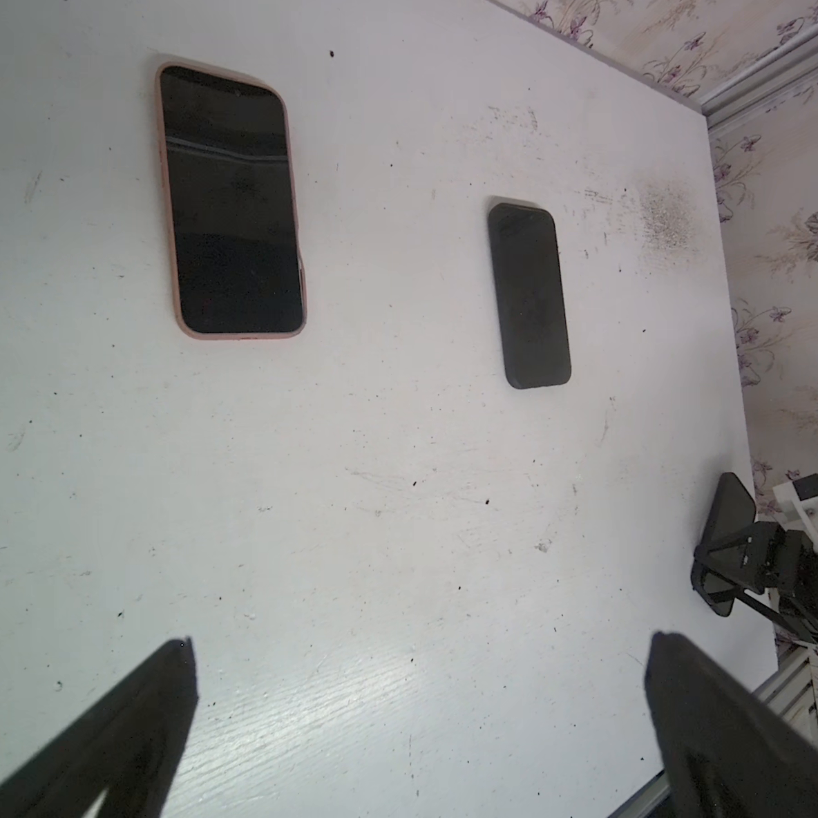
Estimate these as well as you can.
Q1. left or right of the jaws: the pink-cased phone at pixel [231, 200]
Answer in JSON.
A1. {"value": "left"}

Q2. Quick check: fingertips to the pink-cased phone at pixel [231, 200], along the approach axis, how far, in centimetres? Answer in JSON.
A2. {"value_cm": 23.8}

